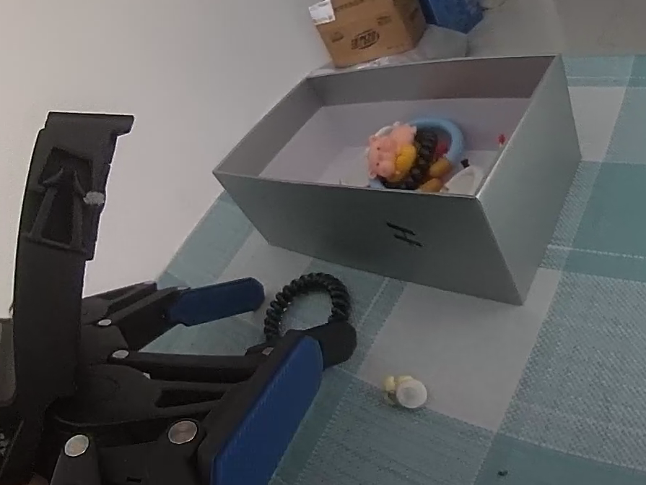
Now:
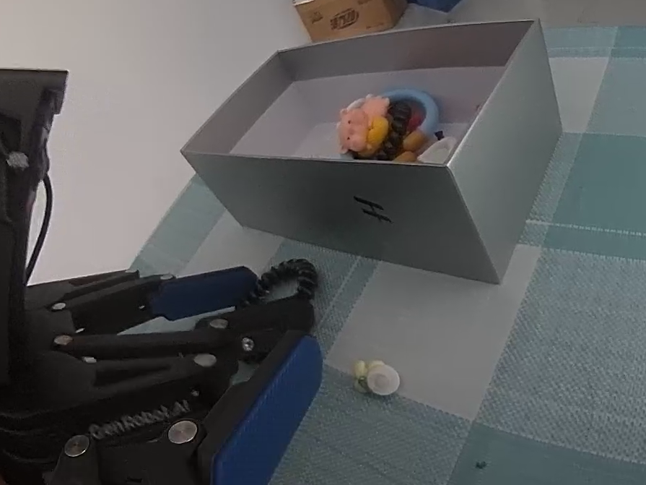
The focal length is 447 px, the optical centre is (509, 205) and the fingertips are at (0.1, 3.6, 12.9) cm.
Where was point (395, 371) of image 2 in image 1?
[423, 385]
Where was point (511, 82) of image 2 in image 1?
[534, 116]
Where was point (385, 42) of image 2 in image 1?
[413, 72]
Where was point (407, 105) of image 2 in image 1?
[434, 133]
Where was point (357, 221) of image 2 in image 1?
[389, 246]
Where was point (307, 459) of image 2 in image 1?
[335, 467]
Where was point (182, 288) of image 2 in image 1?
[196, 298]
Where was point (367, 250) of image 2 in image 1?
[397, 272]
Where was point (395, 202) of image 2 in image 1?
[426, 229]
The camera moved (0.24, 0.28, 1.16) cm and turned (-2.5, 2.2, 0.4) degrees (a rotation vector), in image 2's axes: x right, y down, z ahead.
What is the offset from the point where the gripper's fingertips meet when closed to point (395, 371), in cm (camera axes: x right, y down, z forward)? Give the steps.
In image 1: (423, 385)
Lens distortion: too large to triangulate
Depth by eye ≈ 15.0 cm
Right of the camera ≈ -4.1 cm
Down from the camera ≈ 6.0 cm
Offset = (right, down, depth) - fingertips = (-4.1, 6.0, 15.0) - (0.1, 3.6, 12.9) = (-4.2, 2.4, 2.1) cm
Between the fingers? no
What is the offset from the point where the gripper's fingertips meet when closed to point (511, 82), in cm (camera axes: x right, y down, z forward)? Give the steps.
In image 1: (534, 116)
Lens distortion: too large to triangulate
Depth by eye ≈ 16.1 cm
Right of the camera = (x - centre x) · depth / focal length = (511 - 509) · 16.1 / 447 = 0.1 cm
Down from the camera = (y - centre y) · depth / focal length = (82 - 205) · 16.1 / 447 = -4.4 cm
Offset = (right, down, depth) - fingertips = (0.1, -4.4, 16.1) - (0.1, 3.6, 12.9) = (0.0, -8.0, 3.2) cm
Between the fingers? no
